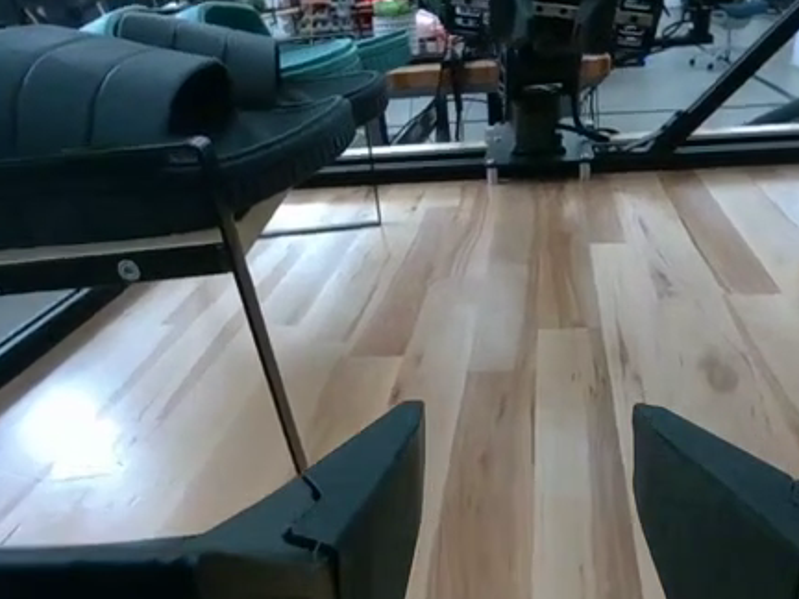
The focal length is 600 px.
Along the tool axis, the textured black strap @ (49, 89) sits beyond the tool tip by 112 millimetres.
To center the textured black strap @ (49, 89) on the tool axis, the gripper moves 153 millimetres left and 63 millimetres up.
